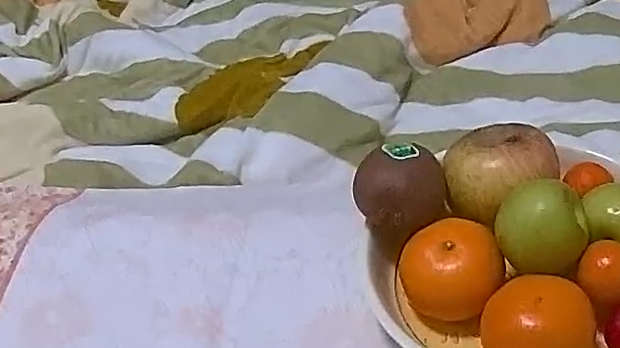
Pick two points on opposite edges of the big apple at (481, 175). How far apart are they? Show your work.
Actual size ≈ 7.0 cm
Edge pixels: (447, 199), (543, 133)
Size in pixels = √((543 - 447)² + (199 - 133)²) = 116 px
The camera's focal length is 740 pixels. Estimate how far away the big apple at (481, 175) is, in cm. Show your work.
Distance = focal length · actual size / size in pixels = 740 · 7.0 / 116 = 44.7 cm
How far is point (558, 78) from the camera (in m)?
0.925
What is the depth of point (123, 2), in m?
1.125
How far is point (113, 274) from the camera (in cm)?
46.6
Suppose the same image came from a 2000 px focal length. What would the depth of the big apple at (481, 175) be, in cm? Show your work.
Distance = focal length · actual size / size in pixels = 2000 · 7.0 / 116 = 120.7 cm
